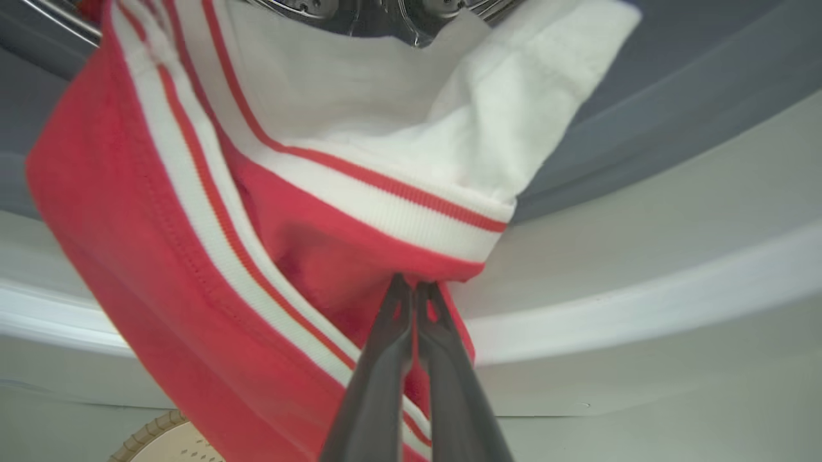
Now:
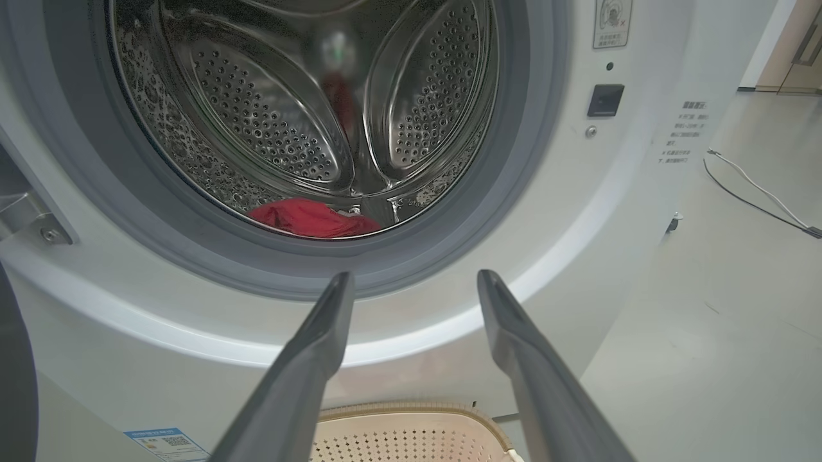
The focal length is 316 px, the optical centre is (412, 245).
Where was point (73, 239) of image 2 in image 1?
out of view
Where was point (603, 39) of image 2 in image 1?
out of view
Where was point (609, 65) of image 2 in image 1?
out of view
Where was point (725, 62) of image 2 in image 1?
out of view
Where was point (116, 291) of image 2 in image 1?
out of view
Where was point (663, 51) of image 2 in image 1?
out of view
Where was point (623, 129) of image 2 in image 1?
out of view
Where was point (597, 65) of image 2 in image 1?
out of view
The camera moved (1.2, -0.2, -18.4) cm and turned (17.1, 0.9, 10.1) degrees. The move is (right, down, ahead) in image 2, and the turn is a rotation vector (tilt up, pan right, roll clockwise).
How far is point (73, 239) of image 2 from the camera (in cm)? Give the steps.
Same point in image 1: out of view, so can't triangulate
Depth ≈ 19.2 cm
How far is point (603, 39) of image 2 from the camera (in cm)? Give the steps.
Same point in image 1: out of view, so can't triangulate
Depth ≈ 17.2 cm
